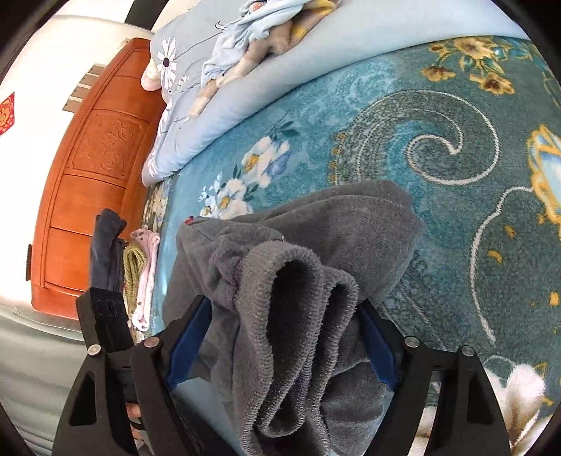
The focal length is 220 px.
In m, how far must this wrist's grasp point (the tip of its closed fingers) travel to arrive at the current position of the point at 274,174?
0.156

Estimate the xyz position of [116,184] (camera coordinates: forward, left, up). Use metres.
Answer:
(0.794, 0.791, 0.276)

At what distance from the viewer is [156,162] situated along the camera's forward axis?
548mm

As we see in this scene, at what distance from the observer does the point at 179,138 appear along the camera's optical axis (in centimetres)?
44.3

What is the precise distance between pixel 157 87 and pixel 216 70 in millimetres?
883

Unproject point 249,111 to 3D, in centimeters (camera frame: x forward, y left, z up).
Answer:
(29.3, 4.8, 20.5)

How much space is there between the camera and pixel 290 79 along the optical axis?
0.716 ft

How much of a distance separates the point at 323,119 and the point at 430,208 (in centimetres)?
14.4

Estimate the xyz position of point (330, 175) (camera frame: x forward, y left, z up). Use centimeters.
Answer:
(17.9, -4.4, 5.7)

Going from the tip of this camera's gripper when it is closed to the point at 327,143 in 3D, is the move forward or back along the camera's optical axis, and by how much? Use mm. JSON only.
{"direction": "forward", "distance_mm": 58}

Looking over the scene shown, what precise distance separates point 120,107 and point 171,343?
129.4cm

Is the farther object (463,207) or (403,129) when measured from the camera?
(403,129)

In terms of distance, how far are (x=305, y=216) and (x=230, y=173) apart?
0.229 meters

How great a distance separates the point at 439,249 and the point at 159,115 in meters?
1.326

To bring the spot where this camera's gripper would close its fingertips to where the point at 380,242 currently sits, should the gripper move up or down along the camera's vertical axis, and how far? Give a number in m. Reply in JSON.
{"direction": "up", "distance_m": 0.036}

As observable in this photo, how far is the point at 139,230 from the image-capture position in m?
0.566

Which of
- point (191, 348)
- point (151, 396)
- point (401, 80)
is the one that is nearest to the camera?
point (151, 396)

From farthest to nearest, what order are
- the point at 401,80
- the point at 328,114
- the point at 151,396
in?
the point at 328,114
the point at 401,80
the point at 151,396

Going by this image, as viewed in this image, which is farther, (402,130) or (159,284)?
(159,284)

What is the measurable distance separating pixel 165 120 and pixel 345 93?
0.765 metres

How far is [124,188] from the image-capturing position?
82.9cm

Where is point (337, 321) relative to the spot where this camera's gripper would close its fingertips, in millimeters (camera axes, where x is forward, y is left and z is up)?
(-44, -24, 2)

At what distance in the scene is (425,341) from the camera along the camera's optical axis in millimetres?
99

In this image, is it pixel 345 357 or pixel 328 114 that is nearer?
pixel 345 357

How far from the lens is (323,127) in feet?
0.638

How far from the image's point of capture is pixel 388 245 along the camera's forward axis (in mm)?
98

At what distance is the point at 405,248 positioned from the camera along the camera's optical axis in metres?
0.095
